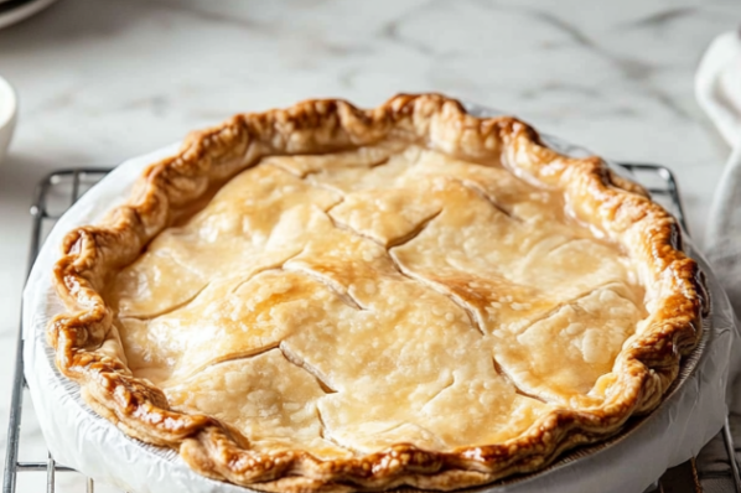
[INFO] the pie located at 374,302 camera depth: 838 mm
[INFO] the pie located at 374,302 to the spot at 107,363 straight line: 109 mm
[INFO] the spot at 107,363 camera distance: 805 mm
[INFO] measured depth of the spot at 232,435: 786 mm
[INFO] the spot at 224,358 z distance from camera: 815 mm
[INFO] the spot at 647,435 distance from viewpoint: 792 mm
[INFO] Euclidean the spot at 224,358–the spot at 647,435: 161 mm
